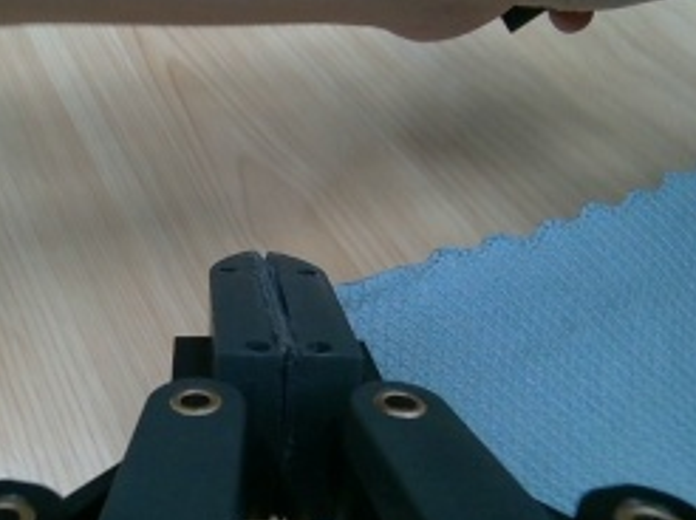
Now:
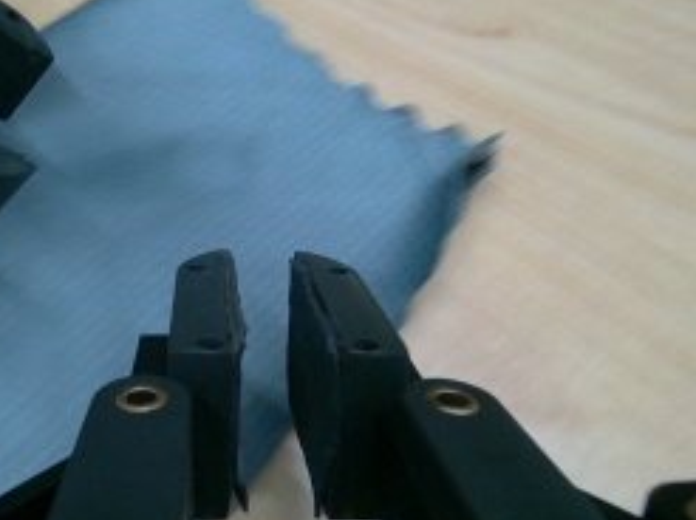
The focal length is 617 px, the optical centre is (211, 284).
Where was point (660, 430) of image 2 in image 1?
out of view
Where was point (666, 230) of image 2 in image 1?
out of view
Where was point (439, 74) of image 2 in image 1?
out of view
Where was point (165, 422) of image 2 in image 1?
on the gripper
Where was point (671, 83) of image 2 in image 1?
out of view
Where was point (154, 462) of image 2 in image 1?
on the gripper
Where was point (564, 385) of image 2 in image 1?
out of view
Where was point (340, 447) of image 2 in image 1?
on the gripper
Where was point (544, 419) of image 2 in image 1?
out of view
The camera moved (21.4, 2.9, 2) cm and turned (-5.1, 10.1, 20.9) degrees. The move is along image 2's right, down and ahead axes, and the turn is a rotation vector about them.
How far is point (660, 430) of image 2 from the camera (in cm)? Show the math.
Match in image 1: out of view, so can't triangulate
Estimated depth ≈ 11.9 cm
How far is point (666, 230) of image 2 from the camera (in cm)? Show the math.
Match in image 1: out of view, so can't triangulate
Estimated depth ≈ 14.5 cm
